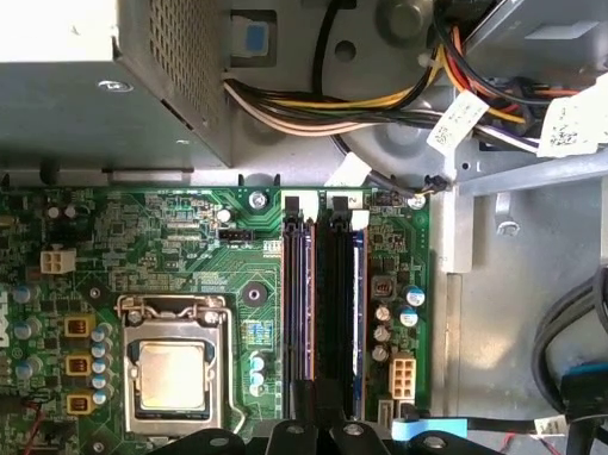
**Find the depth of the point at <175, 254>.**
Roughly 215 mm

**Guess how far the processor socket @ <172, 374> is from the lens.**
Roughly 210 mm

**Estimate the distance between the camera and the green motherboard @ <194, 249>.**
Roughly 215 mm

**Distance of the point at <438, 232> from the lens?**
Roughly 227 mm

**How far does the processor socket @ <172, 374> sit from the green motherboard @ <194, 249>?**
Roughly 59 mm

